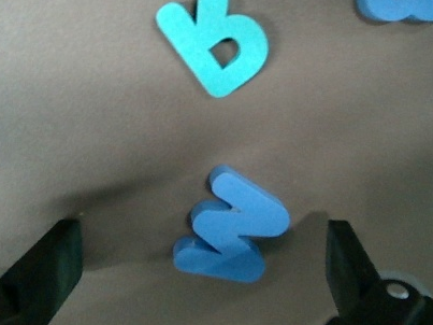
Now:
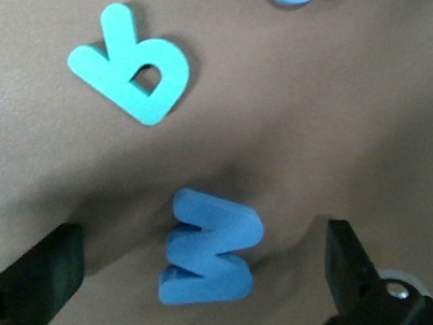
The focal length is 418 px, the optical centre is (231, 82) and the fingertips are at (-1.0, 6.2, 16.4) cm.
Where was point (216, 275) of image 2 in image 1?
[233, 255]
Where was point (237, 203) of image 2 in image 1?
[269, 192]
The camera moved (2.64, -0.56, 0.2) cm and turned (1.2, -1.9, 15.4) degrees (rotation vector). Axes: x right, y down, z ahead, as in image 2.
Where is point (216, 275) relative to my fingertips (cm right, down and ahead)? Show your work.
Same point in image 1: (233, 255)
Lens distortion: small
Corrected for the turn = (233, 255) rotated by (-1.2, 1.9, -15.4) degrees = (294, 257)
Parallax in x = 294 - 216 = 78 px
Pixels from centre = 294 - 231 = 63 px
Depth = (focal length * move right - pixels from centre * move ahead) / parallax = (418 * 2.64 - 63 * 0.2) / 78 = (1103.52 - 12.6) / 78 = 1090.92 / 78 = 14.0 cm
Right of the camera = (x - centre x) * depth / focal length = (216 - 231) * 14.0 / 418 = -0.5 cm
Down from the camera = (y - centre y) * depth / focal length = (275 - 82) * 14.0 / 418 = 6.5 cm
Offset = (right, down, depth) - fingertips = (-0.5, 6.5, 14.0) - (-1.0, 6.2, 16.4) = (0.5, 0.3, -2.4) cm
Between the fingers? yes
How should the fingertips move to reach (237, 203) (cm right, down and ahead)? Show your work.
Same point in image 1: (269, 192)
Lens distortion: small
Corrected for the turn = (269, 192) rotated by (-1.2, 1.9, -15.4) degrees = (312, 186)
Parallax in x = 312 - 237 = 75 px
Pixels from centre = 312 - 231 = 81 px
Depth = (focal length * move right - pixels from centre * move ahead) / parallax = (418 * 2.64 - 81 * 0.2) / 75 = (1103.52 - 16.2) / 75 = 1087.32 / 75 = 14.5 cm
Right of the camera = (x - centre x) * depth / focal length = (237 - 231) * 14.5 / 418 = 0.2 cm
Down from the camera = (y - centre y) * depth / focal length = (203 - 82) * 14.5 / 418 = 4.2 cm
Offset = (right, down, depth) - fingertips = (0.2, 4.2, 14.5) - (-1.0, 6.2, 16.4) = (1.2, -2.0, -1.9) cm
Between the fingers? no
